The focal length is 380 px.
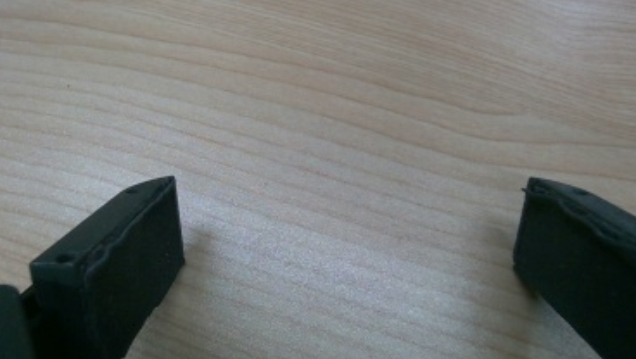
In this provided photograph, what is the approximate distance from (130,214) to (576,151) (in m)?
0.124

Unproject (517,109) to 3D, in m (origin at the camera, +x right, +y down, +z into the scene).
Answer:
(0.065, -0.023, 0.122)

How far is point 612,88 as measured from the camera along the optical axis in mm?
126

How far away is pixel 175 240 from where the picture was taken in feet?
0.279

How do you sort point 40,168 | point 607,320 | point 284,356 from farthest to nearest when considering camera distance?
point 40,168, point 284,356, point 607,320

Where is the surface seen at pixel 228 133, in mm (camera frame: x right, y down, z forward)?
(-28, -14, 117)

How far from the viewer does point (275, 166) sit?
0.112 m

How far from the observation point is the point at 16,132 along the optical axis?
0.117 m

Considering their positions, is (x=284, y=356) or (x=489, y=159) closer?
(x=284, y=356)

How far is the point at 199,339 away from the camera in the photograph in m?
0.092

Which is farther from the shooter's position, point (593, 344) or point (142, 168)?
point (142, 168)

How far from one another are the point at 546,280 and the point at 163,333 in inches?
3.48

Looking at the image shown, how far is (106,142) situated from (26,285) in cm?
4.5

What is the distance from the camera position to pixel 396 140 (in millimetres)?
117

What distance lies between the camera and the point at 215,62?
0.425 ft

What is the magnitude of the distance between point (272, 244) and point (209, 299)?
0.021 meters

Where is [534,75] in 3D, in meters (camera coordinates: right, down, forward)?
(0.075, -0.036, 0.128)

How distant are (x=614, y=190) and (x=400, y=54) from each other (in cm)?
7.8

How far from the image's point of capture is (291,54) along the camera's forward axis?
5.17 inches

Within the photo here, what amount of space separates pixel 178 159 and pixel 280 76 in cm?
4.4

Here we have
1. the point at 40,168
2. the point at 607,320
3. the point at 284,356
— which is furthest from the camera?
the point at 40,168

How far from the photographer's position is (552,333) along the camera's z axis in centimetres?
9.3

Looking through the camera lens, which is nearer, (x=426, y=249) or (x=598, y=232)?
(x=598, y=232)
